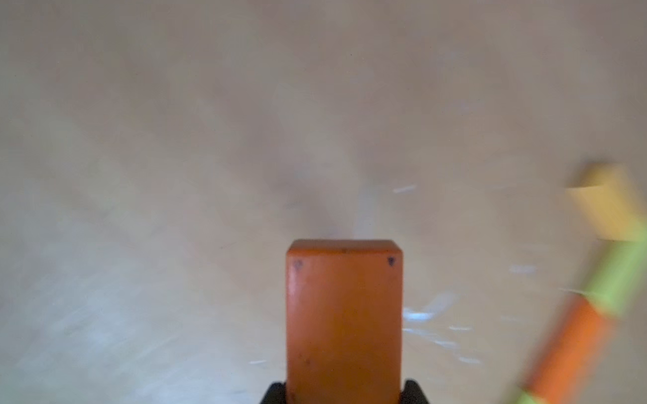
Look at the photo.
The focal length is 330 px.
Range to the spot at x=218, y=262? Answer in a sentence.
In this image, the depth of the spot at x=218, y=262 is roughly 8.0 inches.

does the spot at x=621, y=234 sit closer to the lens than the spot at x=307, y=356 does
no

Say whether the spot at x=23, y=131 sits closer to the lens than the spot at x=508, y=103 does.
yes

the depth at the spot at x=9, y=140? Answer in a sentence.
The camera is separated from the spot at x=9, y=140 by 7.1 inches.

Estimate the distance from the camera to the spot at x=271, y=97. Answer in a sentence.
Seen from the camera, the spot at x=271, y=97 lies at a depth of 8.5 inches.

